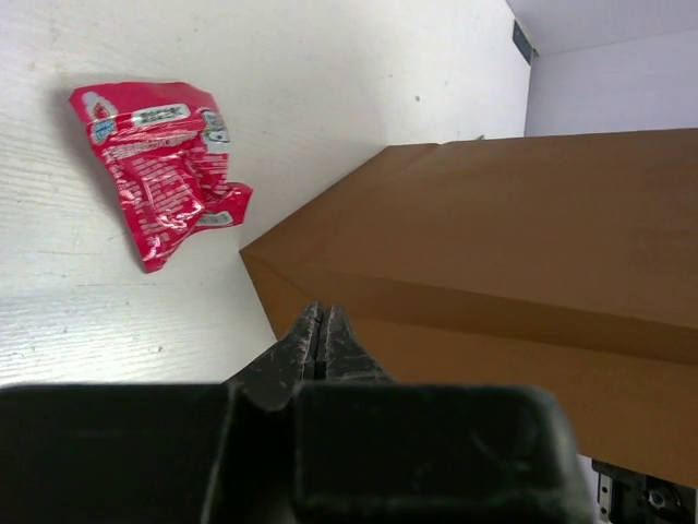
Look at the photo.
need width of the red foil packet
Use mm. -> 67 mm
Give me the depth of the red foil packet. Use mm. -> 217 mm
